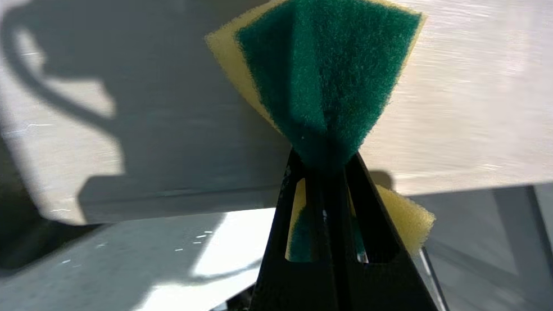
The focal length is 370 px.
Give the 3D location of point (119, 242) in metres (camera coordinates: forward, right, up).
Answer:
(0.276, -0.116, -0.065)

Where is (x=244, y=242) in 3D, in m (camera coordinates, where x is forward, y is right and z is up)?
(0.299, -0.026, -0.070)

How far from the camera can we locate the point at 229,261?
29.7 cm

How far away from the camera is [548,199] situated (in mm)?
428

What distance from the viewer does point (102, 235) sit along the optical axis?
27.3 cm

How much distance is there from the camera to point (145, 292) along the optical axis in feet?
0.925

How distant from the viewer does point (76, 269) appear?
270 mm

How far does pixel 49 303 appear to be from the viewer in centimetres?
26.7

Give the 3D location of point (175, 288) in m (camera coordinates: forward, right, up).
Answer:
(0.287, -0.079, -0.104)

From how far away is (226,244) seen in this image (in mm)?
296

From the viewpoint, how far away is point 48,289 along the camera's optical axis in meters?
0.266

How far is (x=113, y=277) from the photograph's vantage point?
27.6cm
